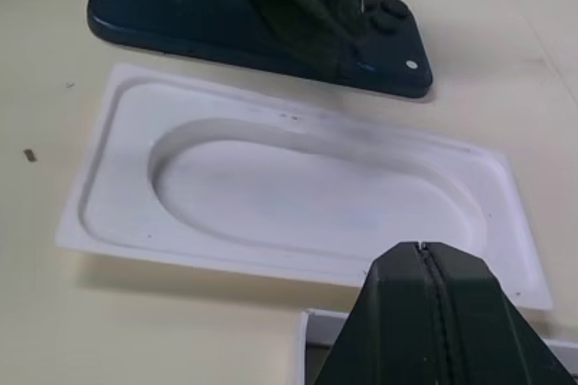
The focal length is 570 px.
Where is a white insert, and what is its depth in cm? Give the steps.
Location: (202, 173)
Endpoints: (86, 155), (524, 218)
Size in the image = √((524 - 86)² + (218 - 155)²) = 443 px
True size ≈ 17.7 cm
Depth = focal length × true size / size in the image = 570 × 17.7 / 443 = 22.8 cm
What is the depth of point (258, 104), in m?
0.242
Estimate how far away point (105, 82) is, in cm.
23.4
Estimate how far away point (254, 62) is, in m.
0.252
